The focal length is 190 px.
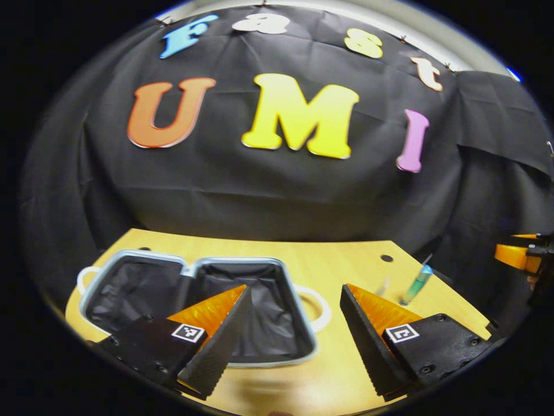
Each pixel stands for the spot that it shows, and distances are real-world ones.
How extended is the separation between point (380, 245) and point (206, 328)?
728mm

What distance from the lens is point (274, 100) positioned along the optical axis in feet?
1.597

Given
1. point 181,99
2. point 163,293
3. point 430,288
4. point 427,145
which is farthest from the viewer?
point 427,145

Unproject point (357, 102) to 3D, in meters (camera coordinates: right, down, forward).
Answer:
(0.262, -0.419, 0.497)

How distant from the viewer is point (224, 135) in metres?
0.512

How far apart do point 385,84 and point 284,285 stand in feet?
2.780

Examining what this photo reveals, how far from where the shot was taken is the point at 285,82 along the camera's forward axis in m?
0.468

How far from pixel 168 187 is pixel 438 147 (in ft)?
3.631

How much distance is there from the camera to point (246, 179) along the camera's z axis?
0.555m

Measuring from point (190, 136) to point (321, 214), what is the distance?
52.8cm

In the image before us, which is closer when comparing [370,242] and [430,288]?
[430,288]

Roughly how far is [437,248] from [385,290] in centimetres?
54.7

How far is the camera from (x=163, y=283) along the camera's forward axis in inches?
11.90

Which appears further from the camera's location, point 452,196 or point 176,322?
point 452,196

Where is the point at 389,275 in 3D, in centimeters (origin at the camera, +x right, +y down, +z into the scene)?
(33.7, 23.8, 45.3)

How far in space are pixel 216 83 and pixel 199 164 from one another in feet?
1.049

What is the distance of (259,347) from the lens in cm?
23.4

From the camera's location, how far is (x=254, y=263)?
412 millimetres

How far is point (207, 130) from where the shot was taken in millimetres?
503

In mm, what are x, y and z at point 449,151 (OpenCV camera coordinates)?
(794, -319, 543)

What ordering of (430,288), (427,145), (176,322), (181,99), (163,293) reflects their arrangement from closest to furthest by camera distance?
(176,322) → (163,293) → (430,288) → (181,99) → (427,145)

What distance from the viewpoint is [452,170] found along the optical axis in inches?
21.63

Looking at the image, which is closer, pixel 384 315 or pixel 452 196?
pixel 384 315
